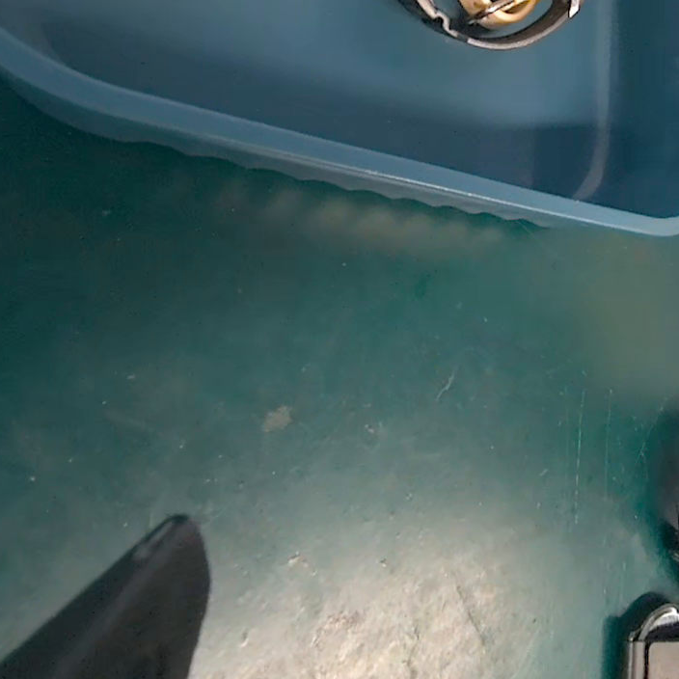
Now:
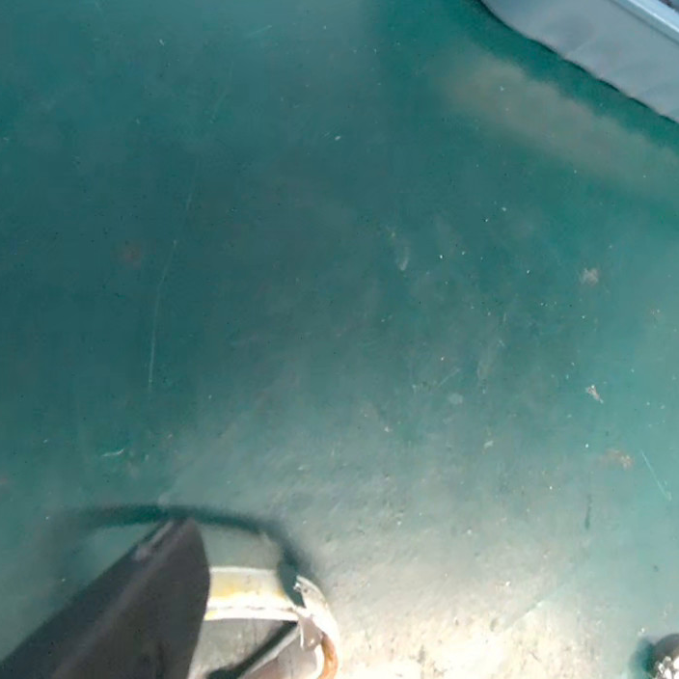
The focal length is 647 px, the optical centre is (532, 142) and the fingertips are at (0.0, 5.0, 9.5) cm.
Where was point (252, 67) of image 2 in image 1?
out of view
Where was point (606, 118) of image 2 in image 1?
[280, 203]
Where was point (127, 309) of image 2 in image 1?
out of view
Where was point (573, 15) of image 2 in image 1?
[161, 134]
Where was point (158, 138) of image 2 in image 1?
out of view
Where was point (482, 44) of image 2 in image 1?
[64, 158]
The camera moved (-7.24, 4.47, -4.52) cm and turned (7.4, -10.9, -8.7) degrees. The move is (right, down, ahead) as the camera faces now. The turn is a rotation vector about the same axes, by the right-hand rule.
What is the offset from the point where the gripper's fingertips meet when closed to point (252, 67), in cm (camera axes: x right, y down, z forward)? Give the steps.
Match in image 1: out of view, so can't triangulate
Depth by eye ≈ 19.8 cm
Right of the camera = (x - centre x) * depth / focal length = (252 - 532) * 19.8 / 647 = -8.6 cm
Down from the camera = (y - centre y) * depth / focal length = (67 - 142) * 19.8 / 647 = -2.3 cm
From the fingertips = (right, down, depth) - fingertips = (-8.6, -2.3, 19.8) - (0.0, 5.0, 9.5) = (-8.6, -7.3, 10.3) cm
If I closed now, would that point be between the fingertips? no
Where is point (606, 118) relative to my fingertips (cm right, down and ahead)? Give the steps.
Match in image 1: (280, 203)
Lens distortion: small
With the camera's turn undone = (280, 203) rotated by (-7.4, 10.9, 8.7) degrees = (398, 254)
Parallax in x = 398 - 606 = -208 px
Pixels from centre = 398 - 532 = -134 px
Depth = (focal length * move right - pixels from centre * move ahead) / parallax = (647 * (-7.24) - (-134) * (-4.52)) / (-208) = (-4684.28 - 605.68) / (-208) = -5289.96 / (-208) = 25.4 cm
Right of the camera = (x - centre x) * depth / focal length = (606 - 532) * 25.4 / 647 = 2.9 cm
Down from the camera = (y - centre y) * depth / focal length = (118 - 142) * 25.4 / 647 = -0.9 cm
From the fingertips = (right, down, depth) - fingertips = (2.9, -0.9, 25.4) - (0.0, 5.0, 9.5) = (2.9, -5.9, 15.9) cm
If I closed now, would that point be between the fingertips? no
